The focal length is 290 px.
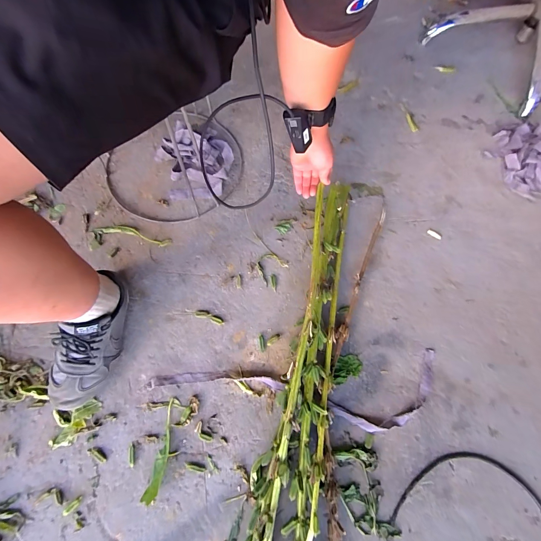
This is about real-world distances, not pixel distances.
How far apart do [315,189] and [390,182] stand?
24.9cm

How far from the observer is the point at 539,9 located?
84.0cm

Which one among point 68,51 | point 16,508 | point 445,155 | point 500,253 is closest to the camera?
point 68,51

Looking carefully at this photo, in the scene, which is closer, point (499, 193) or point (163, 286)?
point (163, 286)

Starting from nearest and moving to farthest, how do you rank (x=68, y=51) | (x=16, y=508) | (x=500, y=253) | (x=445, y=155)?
1. (x=68, y=51)
2. (x=16, y=508)
3. (x=500, y=253)
4. (x=445, y=155)

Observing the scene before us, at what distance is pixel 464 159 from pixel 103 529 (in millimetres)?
1131

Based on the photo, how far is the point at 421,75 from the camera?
0.88m

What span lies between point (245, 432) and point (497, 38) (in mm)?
1385

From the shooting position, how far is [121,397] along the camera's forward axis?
0.56m

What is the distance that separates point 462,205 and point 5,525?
1.11 metres

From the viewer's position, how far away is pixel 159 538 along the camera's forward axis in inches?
19.11

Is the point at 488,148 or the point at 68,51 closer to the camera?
the point at 68,51

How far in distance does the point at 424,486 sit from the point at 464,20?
48.72 inches

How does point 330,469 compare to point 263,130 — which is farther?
point 263,130

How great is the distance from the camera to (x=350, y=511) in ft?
1.68

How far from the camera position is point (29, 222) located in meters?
0.29

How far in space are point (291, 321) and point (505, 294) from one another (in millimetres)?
494

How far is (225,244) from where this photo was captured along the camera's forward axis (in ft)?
2.20

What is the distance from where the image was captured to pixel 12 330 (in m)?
0.59

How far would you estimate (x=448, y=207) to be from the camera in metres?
0.71

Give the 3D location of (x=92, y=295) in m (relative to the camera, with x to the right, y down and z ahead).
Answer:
(-0.267, 0.038, 0.432)

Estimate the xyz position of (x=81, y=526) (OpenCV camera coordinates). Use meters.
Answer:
(-0.317, 0.431, 0.484)

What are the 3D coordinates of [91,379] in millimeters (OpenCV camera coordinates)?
(-327, 199, 526)
